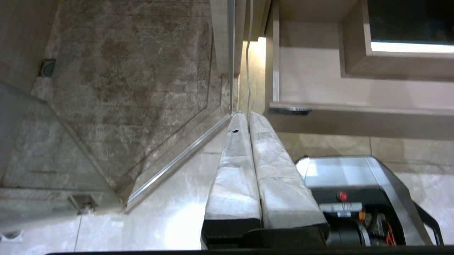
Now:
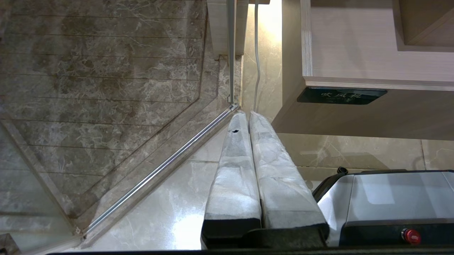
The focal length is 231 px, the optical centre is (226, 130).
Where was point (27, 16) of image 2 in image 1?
[74, 42]
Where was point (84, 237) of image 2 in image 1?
[126, 205]
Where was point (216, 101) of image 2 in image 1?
[219, 108]
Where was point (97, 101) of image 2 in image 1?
[130, 108]
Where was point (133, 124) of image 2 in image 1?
[158, 125]
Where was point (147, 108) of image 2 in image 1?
[168, 114]
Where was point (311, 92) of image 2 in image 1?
[274, 109]
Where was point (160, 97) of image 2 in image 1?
[178, 105]
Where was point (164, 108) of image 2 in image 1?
[181, 113]
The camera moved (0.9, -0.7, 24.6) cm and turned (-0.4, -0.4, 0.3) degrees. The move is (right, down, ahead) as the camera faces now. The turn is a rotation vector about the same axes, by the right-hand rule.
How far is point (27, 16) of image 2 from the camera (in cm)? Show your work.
Match in image 1: (74, 42)
Lens distortion: small
Corrected for the turn = (74, 42) rotated by (0.4, 0.4, -0.3) degrees = (75, 41)
Disparity in x = 75 - 27 = 48 px
Pixels from centre = 75 - 226 = -151 px
Depth = (focal length * move right - pixels from centre * move ahead) / disparity = (231 * 0.9 - (-151) * 24.6) / 48 = (207.9 - (-3714.6)) / 48 = 3922.5 / 48 = 81.7 cm
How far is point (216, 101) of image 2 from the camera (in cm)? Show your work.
Match in image 1: (219, 108)
Lens distortion: small
Corrected for the turn = (219, 108) rotated by (0.4, 0.4, -0.3) degrees = (220, 106)
Disparity in y = 106 - 101 = 5 px, too small to triangulate
Depth by eye: about 70.3 cm
